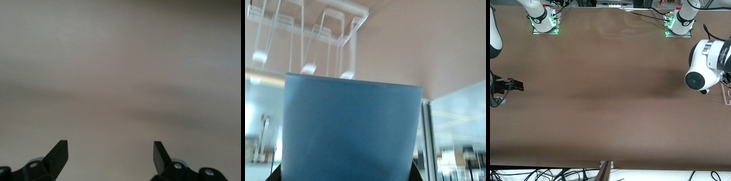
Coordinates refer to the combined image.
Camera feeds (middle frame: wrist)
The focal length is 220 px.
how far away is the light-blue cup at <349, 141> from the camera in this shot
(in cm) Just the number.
11

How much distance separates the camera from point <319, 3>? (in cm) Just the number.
45

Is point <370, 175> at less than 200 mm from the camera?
yes

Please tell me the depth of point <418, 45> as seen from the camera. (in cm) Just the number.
60

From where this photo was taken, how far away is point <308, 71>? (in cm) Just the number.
39

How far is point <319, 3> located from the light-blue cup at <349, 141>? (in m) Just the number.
0.40

